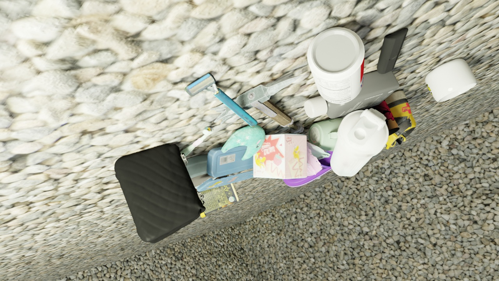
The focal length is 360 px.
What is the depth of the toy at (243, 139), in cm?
72.8
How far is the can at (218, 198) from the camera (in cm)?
92.2
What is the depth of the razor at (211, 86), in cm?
50.7
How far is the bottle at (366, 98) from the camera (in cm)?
69.4
